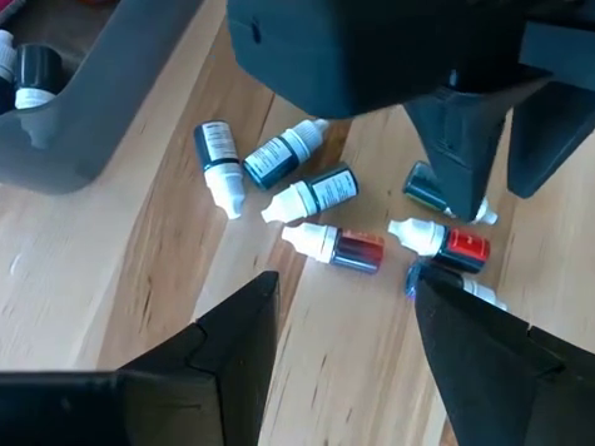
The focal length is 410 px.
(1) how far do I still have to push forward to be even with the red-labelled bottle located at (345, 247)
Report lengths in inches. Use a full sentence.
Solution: The forward offset of the red-labelled bottle located at (345, 247) from the gripper's fingertips along the approach axis is 3.1 inches.
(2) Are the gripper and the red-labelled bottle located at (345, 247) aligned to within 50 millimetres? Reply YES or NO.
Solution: YES
